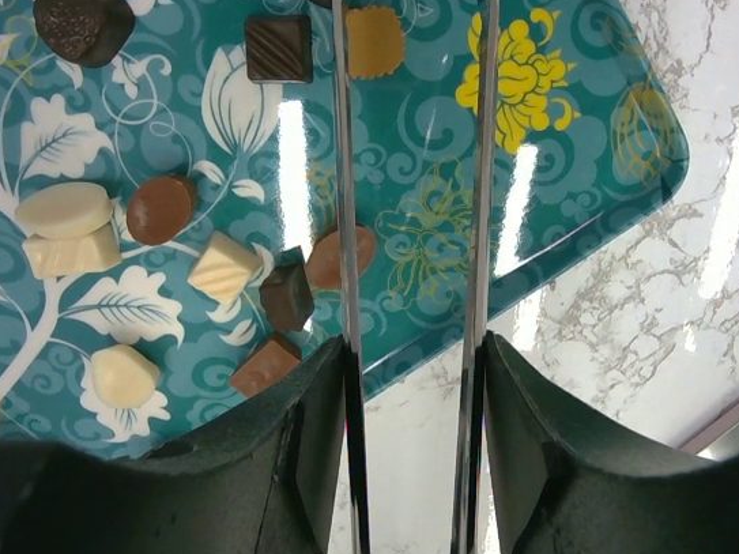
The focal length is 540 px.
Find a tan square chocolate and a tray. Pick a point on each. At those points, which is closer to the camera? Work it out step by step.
Tan square chocolate: at (374, 41), depth ≈ 21.3 cm
Tray: at (575, 115), depth ≈ 24.6 cm
Comparison: 21.3 < 24.6
Answer: tan square chocolate
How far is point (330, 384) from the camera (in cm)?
11.4
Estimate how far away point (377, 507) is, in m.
0.34
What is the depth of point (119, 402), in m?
0.27
